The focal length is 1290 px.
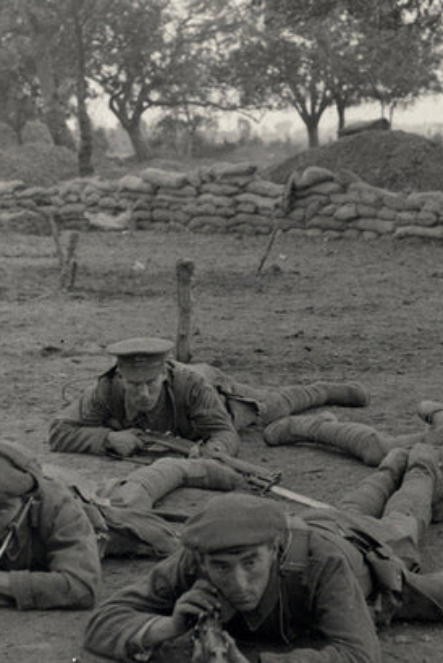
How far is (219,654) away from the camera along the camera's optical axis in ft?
12.5

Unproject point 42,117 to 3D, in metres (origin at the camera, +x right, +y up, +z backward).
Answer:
(-4.98, 5.96, -36.55)

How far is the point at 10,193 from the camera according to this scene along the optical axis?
72.3 feet

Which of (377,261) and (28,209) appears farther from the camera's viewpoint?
(28,209)

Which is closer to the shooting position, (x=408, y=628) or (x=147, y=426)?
(x=408, y=628)

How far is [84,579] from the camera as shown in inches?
192

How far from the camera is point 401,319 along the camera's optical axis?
41.0 ft

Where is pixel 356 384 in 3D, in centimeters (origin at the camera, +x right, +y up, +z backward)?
(93, -36, -886)

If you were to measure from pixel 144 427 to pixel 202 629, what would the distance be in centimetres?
333

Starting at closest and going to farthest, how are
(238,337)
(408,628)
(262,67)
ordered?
(408,628)
(238,337)
(262,67)

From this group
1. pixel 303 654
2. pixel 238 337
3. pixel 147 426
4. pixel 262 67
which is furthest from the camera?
pixel 262 67

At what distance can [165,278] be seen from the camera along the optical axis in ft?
49.9

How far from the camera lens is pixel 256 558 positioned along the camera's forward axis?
402cm

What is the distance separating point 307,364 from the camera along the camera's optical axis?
10.3 metres

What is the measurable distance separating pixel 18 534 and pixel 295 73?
30.6m

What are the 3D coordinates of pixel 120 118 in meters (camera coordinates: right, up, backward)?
(-2.80, 5.89, -36.37)

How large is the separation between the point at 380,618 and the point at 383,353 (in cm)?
616

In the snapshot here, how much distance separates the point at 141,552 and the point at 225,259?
11457mm

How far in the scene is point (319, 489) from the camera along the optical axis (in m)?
6.89

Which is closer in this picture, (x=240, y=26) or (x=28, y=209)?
(x=28, y=209)

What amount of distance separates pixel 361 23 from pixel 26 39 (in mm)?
14571

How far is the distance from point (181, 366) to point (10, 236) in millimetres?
13142

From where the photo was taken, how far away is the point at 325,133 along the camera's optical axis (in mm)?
74858
